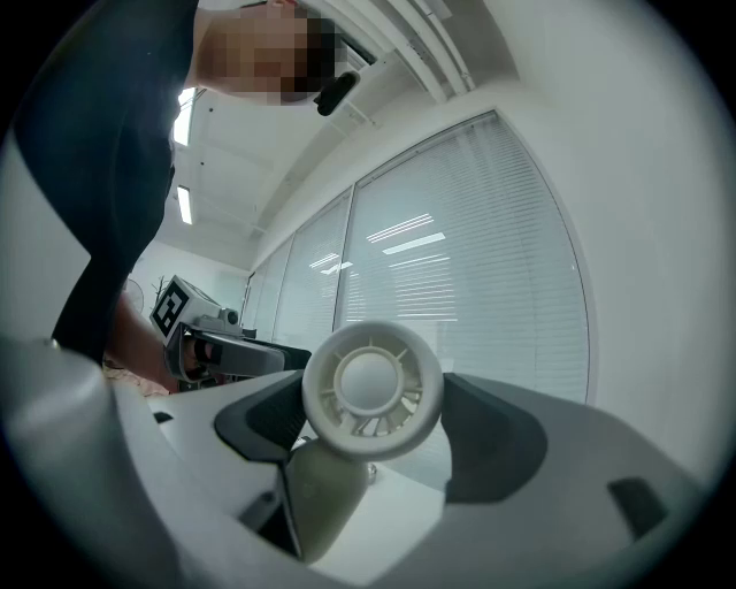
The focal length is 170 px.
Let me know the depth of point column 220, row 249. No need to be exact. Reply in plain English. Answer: I'd estimate 3.3 m.
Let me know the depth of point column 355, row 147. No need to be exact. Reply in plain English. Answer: I'd estimate 1.5 m.
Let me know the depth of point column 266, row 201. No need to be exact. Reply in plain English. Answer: I'd estimate 2.7 m.
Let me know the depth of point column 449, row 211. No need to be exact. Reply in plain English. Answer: I'd estimate 0.7 m.
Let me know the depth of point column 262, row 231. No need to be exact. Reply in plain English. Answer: I'd estimate 3.5 m.
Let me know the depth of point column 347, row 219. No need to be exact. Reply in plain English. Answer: I'd estimate 1.2 m.
